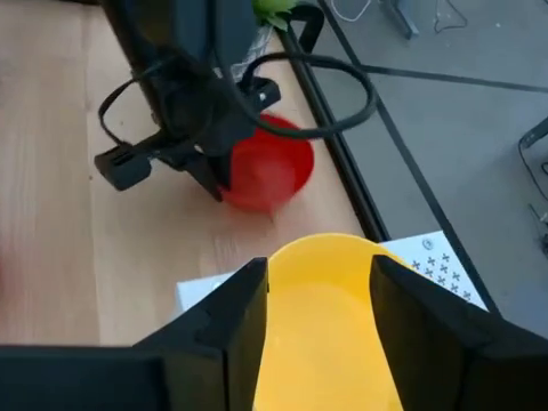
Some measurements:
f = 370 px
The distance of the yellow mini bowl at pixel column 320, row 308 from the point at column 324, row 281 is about 1.7 cm.
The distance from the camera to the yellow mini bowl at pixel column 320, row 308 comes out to 22.4 cm.
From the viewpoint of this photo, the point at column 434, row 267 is 27.7 cm away.
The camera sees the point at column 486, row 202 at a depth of 193.6 cm.
